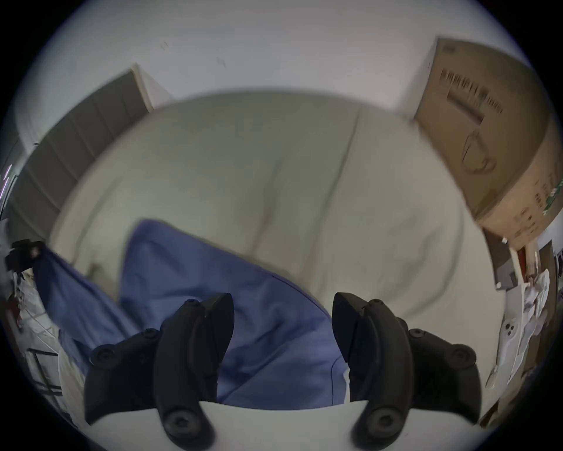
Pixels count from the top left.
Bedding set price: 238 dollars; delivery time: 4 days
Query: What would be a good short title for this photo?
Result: Gripper over blue cloth on bed
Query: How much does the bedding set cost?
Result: The bedding set costs 238 dollars.
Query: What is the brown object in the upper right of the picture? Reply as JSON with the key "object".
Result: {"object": "cardboard box"}
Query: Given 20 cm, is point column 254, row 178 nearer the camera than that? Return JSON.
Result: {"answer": false}
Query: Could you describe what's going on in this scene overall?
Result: A wide-angle view looks past two black gripper fingers onto a bed with a wrinkled pale sheet. A blue cloth lies spread out near the gripper, with part of it lifted at the left. A grey padded headboard stands on the left, and a cardboard box and some clutter are on the right.
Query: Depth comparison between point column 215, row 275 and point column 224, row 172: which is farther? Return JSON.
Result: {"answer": "point column 224, row 172"}
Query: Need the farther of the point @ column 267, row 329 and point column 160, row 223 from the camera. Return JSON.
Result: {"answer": "point column 160, row 223"}
